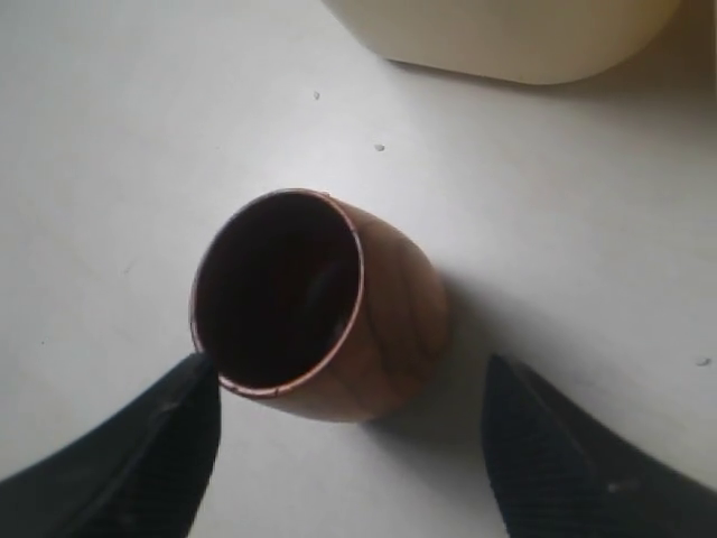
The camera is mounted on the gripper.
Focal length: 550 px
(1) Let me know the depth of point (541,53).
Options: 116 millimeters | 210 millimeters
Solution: 210 millimeters
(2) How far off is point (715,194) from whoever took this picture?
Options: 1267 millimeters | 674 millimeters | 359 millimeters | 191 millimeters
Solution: 191 millimeters
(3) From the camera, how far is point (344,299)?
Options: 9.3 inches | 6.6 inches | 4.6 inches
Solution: 9.3 inches
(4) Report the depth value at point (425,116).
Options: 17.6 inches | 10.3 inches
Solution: 10.3 inches
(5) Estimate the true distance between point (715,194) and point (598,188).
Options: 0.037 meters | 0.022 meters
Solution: 0.037 meters
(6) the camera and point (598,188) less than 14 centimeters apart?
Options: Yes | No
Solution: No
